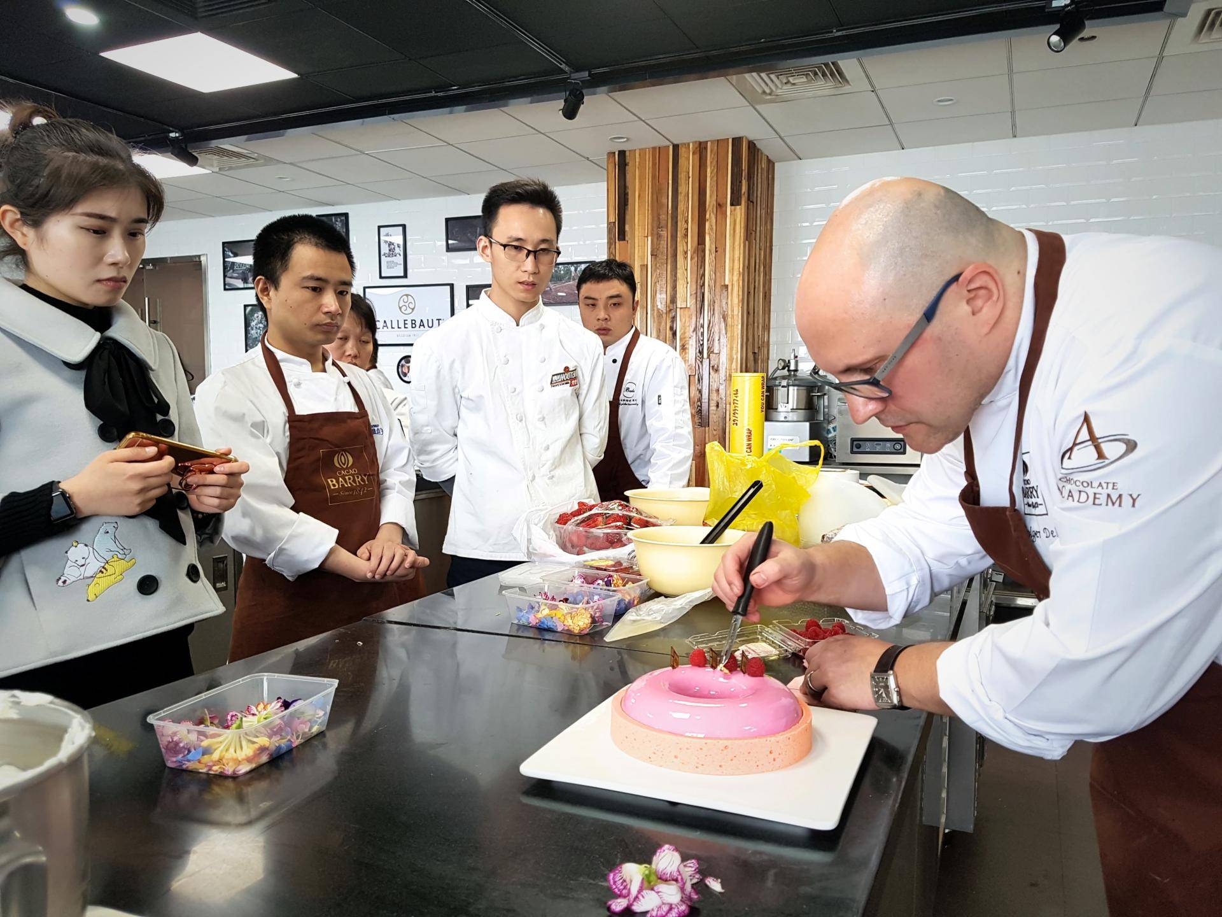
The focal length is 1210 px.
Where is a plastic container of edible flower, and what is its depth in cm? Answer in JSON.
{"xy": [242, 721], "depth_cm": 106.2}
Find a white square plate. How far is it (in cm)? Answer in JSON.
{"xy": [737, 795], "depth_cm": 98.1}
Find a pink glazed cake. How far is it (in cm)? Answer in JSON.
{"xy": [711, 721], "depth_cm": 103.3}
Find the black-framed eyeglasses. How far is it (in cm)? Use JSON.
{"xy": [891, 361], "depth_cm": 112.1}
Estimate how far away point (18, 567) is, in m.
1.41
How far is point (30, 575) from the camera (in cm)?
141.6
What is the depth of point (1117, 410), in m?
0.99
